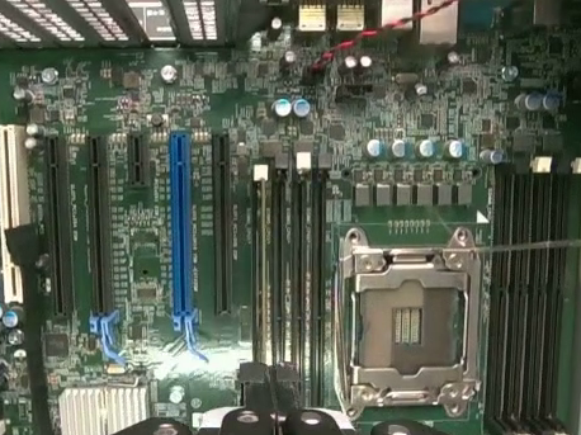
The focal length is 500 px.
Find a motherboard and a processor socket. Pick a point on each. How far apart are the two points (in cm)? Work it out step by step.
Motherboard: pixel (350, 220), depth ≈ 25.5 cm
Processor socket: pixel (410, 299), depth ≈ 25.7 cm
Offset across the image ≈ 5.2 cm
Depth offset = 25.7 − 25.5 = 0.2 cm
Total distance = √(offset across the image² + depth offset²) = √(5.2² + 0.2²) = 5.2 cm
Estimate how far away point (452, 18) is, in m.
0.218
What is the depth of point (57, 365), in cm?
26.0
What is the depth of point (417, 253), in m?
0.252
